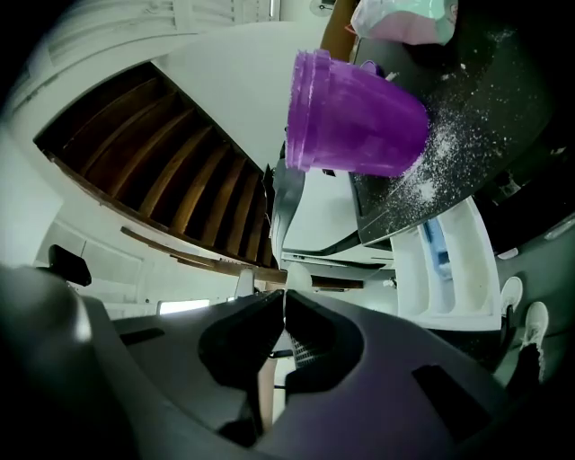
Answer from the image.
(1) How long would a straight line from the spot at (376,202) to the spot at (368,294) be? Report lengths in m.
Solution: About 1.62 metres.
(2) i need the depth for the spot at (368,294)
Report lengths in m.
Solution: Roughly 1.35 metres from the viewpoint.
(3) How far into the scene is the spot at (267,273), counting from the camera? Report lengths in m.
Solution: 1.48 metres.
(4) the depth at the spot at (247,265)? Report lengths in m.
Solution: I'd estimate 1.47 metres.
